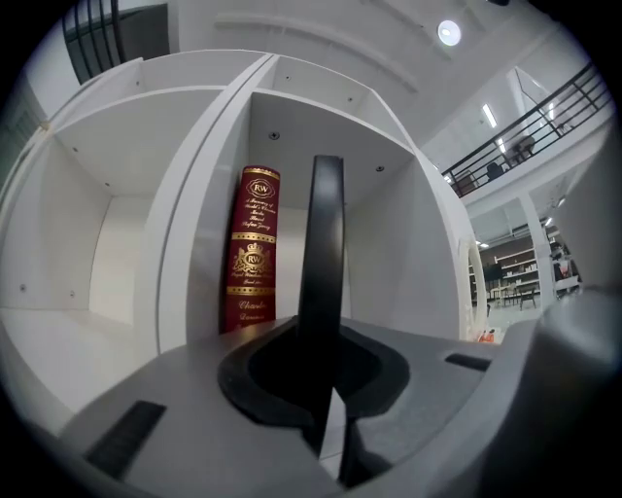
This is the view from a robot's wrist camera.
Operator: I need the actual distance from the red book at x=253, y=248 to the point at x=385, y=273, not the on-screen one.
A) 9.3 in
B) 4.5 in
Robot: A
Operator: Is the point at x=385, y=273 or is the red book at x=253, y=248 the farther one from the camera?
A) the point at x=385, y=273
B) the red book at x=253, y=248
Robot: A
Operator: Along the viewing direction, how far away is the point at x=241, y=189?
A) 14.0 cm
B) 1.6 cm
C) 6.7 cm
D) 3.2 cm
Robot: A
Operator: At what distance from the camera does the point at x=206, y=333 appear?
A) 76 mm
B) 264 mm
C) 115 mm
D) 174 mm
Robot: A
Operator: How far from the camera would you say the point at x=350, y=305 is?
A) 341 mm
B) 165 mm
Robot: A
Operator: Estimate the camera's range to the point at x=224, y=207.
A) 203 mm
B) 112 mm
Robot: B
